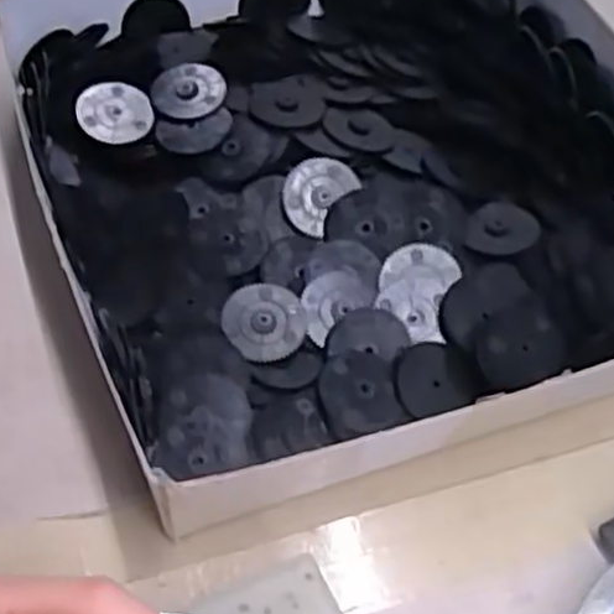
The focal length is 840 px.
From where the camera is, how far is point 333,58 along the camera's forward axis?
0.334 m

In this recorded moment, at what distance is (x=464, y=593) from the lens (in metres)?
0.243

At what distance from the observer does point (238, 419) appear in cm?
24.2

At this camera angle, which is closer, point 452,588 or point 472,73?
point 452,588

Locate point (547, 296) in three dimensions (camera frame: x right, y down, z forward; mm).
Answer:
(75, -2, 276)

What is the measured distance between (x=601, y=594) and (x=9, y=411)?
0.613 feet

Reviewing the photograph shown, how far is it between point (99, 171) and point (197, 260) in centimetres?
5.7

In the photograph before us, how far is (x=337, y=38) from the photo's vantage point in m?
0.346

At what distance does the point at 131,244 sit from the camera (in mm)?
282

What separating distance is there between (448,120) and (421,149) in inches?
0.74

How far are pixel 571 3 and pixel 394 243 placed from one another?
0.140m

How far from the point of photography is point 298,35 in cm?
34.4

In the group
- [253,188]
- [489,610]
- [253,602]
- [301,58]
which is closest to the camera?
[253,602]

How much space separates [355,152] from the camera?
0.982 ft

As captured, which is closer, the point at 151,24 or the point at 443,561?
the point at 443,561

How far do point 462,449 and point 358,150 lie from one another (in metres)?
0.108

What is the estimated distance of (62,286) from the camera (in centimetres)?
28.1

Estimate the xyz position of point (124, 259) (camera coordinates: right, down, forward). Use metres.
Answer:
(-0.061, -0.015, 0.279)

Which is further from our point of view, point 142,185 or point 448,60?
point 448,60

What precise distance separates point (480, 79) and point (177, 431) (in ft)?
0.621

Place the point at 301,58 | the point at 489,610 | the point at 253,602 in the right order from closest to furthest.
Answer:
the point at 253,602 → the point at 489,610 → the point at 301,58

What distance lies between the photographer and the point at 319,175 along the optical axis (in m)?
0.292

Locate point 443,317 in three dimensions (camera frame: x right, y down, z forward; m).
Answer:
(0.042, 0.004, 0.269)
